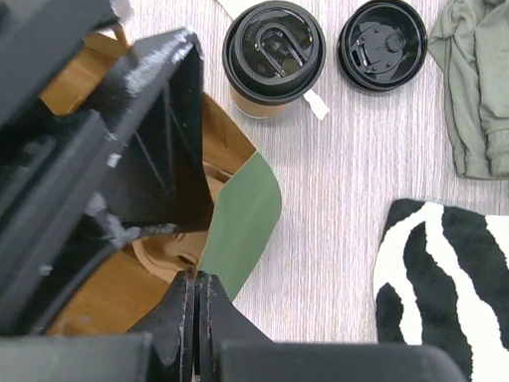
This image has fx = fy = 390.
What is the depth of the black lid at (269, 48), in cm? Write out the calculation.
True span: about 8.5 cm
Edges: (238, 17), (309, 87)
Span in pixels = sqrt((309 - 238)^2 + (87 - 17)^2) = 100 px
Depth = focal length * true span / span in pixels = 390 * 8.5 / 100 = 33.1 cm
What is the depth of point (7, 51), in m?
0.074
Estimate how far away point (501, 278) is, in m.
0.342
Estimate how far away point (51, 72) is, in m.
0.082
